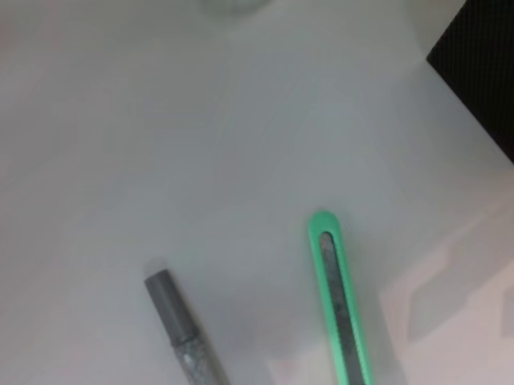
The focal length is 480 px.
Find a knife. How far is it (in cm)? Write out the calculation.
Location: (340, 297)
Edge pixels: (322, 302), (355, 296)
Apparent size = sqrt((355 - 322)^2 + (302 - 296)^2) = 34 px
Physical size: about 1.5 cm
Distance = focal length * physical size / apparent size = 480 * 1.5 / 34 = 21.2 cm
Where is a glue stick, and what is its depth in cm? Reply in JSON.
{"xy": [184, 334], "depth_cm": 21.5}
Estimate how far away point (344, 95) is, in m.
0.242
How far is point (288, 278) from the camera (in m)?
0.226
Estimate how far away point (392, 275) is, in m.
0.227
